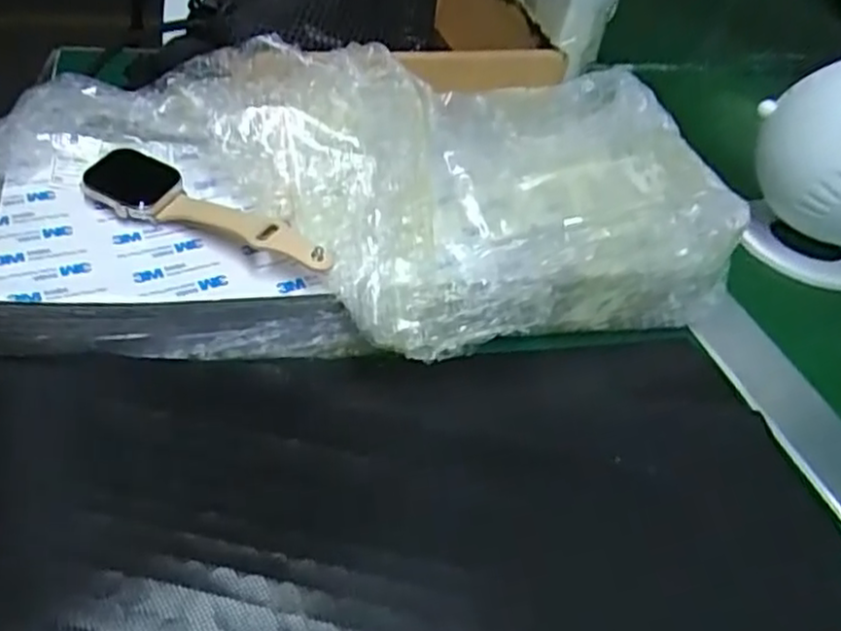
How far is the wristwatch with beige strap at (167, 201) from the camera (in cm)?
32.5
